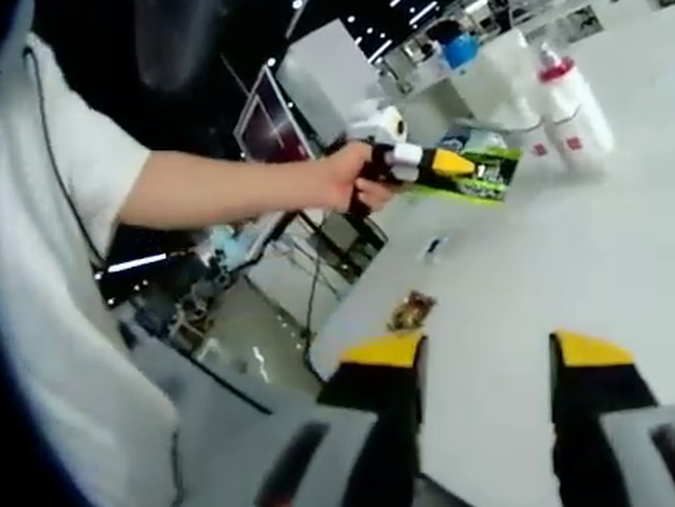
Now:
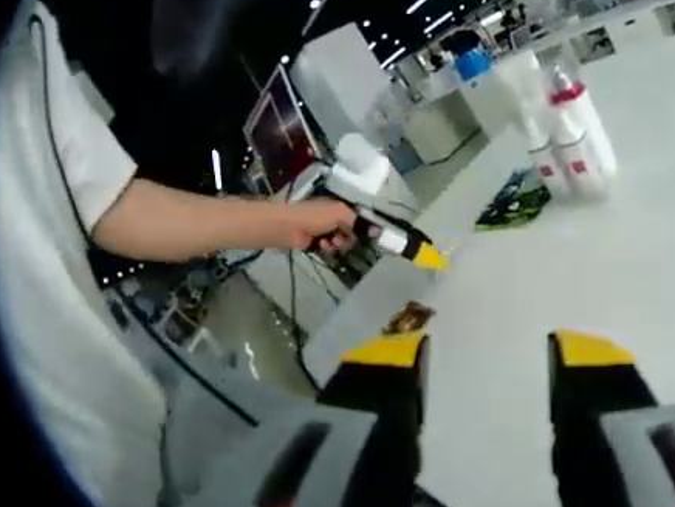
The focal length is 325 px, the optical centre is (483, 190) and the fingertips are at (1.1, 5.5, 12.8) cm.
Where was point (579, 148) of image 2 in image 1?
[573, 124]
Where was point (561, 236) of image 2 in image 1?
[559, 215]
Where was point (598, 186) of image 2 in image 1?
[594, 163]
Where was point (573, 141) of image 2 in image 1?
[566, 118]
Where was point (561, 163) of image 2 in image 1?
[555, 141]
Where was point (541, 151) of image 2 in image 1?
[534, 129]
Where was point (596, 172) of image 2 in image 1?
[592, 148]
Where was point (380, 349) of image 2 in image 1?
[378, 349]
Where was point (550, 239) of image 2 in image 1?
[549, 219]
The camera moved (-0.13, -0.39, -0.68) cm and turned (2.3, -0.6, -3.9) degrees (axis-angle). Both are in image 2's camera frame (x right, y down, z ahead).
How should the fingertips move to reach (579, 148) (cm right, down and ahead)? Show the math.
Match in image 1: (573, 124)
Lens distortion: small
Without the rotation = (573, 124) rotated by (-2.3, 0.6, 3.9) degrees = (580, 144)
Shift in y = 144 - 148 = -4 px, too small to triangulate
Depth by eye ~ 33.5 cm
Right of the camera ~ 10.3 cm
Down from the camera ~ -4.6 cm
From the fingertips = (right, down, depth) - fingertips = (10.3, -4.6, 33.5) - (1.1, 5.5, 12.8) = (9.2, -10.1, 20.7) cm
Between the fingers? no
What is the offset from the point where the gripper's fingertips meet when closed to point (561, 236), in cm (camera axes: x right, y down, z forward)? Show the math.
Match in image 1: (559, 215)
Lens distortion: small
Without the rotation = (559, 215) rotated by (-2.3, 0.6, 3.9) degrees = (561, 234)
Shift in y = 234 - 236 = -2 px, too small to triangulate
Depth by eye ~ 35.0 cm
Right of the camera ~ 8.6 cm
Down from the camera ~ 5.1 cm
From the fingertips = (right, down, depth) - fingertips = (8.6, 5.1, 35.0) - (1.1, 5.5, 12.8) = (7.5, -0.4, 22.2) cm
Between the fingers? no
